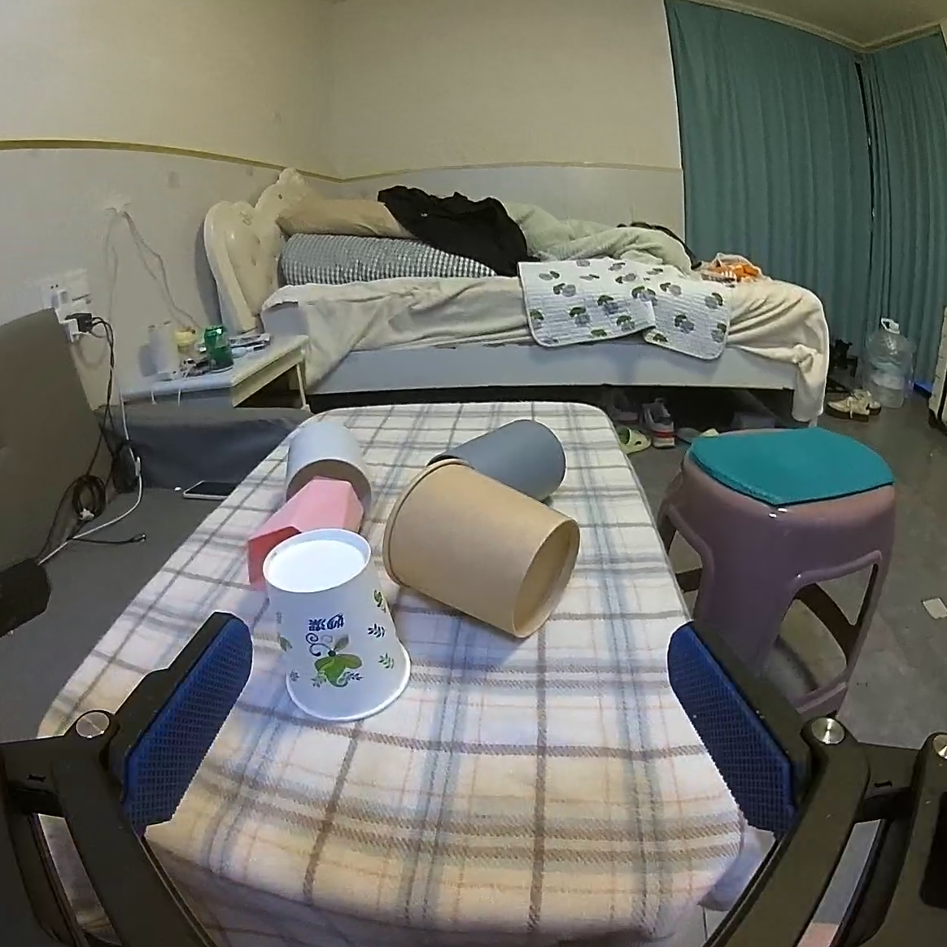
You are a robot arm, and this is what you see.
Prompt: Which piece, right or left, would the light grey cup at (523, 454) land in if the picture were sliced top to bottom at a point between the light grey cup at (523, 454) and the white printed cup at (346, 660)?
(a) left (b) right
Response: b

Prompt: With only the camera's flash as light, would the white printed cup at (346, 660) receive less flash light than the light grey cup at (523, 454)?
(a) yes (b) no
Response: b

